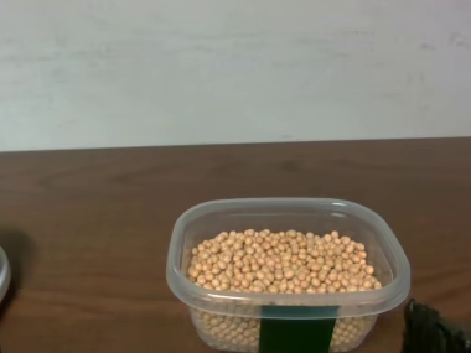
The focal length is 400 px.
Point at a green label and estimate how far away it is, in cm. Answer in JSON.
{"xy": [293, 338], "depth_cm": 26.5}
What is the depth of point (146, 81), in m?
0.571
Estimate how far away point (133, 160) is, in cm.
58.9
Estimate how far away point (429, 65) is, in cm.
54.2
